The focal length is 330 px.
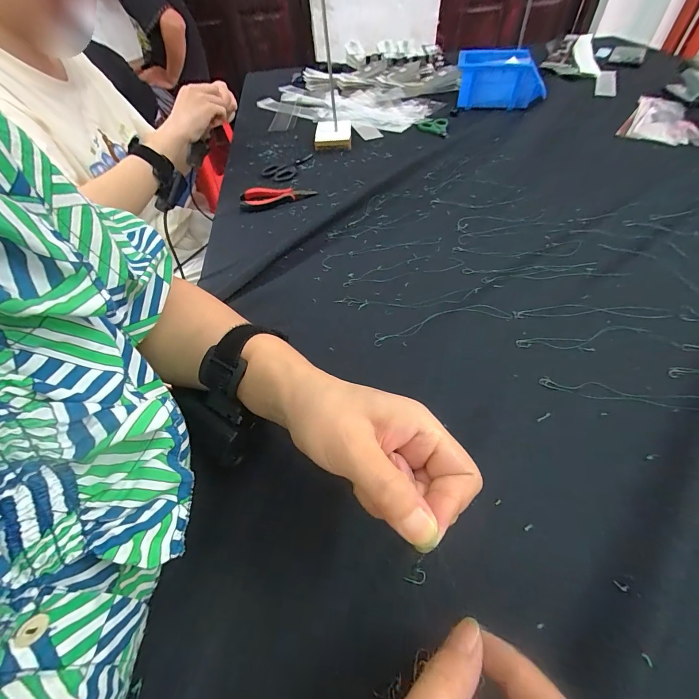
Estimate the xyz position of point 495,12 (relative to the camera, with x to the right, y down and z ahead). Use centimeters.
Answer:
(73.4, -169.3, 166.2)

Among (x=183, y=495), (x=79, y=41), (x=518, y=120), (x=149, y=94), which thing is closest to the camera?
(x=183, y=495)

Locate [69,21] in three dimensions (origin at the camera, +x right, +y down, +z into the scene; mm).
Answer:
(-431, -505, 509)

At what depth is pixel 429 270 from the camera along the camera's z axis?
412mm

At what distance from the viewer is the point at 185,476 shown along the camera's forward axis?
167 mm

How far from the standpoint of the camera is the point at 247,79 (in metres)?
0.94

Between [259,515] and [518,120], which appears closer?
[259,515]

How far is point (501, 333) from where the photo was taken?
0.34m

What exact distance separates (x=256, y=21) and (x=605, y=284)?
1.95 meters

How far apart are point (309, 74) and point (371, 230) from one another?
2.168ft

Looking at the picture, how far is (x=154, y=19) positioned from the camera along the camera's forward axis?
52.53 inches

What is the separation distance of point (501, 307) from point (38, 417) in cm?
37.6

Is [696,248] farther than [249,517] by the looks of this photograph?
Yes

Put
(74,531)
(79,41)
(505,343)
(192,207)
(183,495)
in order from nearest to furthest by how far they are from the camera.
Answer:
(74,531) < (183,495) < (505,343) < (79,41) < (192,207)

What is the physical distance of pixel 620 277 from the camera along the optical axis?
381 millimetres

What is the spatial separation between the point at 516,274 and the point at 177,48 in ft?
5.91

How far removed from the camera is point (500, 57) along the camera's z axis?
68.1 centimetres

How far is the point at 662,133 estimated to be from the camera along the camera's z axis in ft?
2.00

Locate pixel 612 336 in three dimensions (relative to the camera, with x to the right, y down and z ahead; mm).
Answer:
(264, -13, 332)

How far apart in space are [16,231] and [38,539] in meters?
0.12

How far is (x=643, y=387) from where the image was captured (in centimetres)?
29.4

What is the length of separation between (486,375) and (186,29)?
1.92 meters

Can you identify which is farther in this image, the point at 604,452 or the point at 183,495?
the point at 604,452
